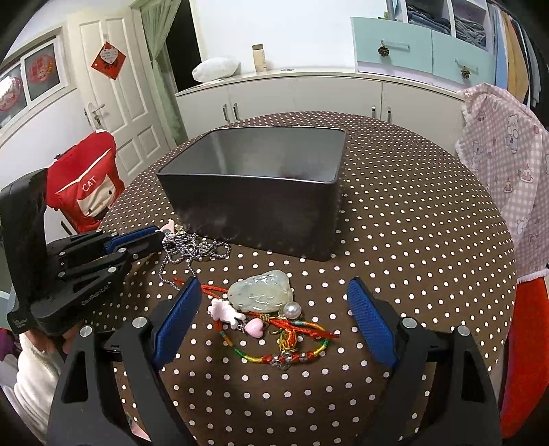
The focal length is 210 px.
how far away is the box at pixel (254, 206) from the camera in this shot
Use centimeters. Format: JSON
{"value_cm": 13.8}
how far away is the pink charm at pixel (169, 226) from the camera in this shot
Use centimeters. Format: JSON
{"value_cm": 20.1}
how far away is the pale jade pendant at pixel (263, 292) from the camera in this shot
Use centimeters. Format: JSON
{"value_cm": 13.4}
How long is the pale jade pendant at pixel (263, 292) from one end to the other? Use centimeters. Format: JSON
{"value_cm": 4.1}
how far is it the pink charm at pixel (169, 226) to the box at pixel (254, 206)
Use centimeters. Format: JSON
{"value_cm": 11.6}
